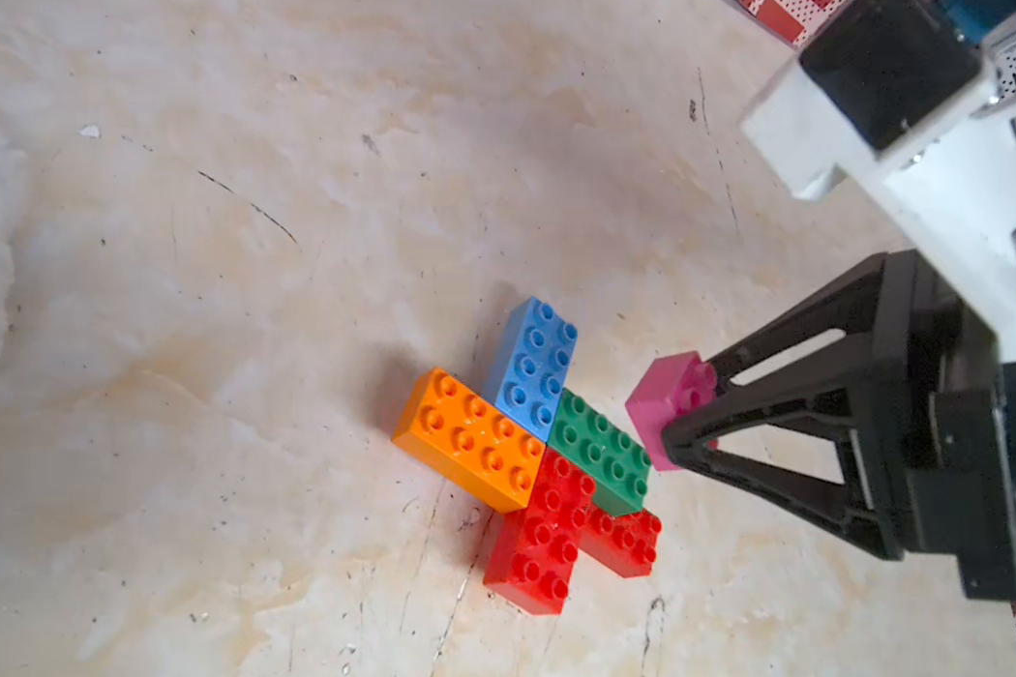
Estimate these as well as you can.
Q: If the pink square brick located at [678, 380] were nudged slightly to the left from the camera's view, would the pink square brick located at [678, 380] and the orange brick located at [453, 432] end up further apart or closer together?
A: closer together
Q: Would sliding the orange brick located at [453, 432] leftward in the image start closing the horizontal gap to the pink square brick located at [678, 380]?
A: no
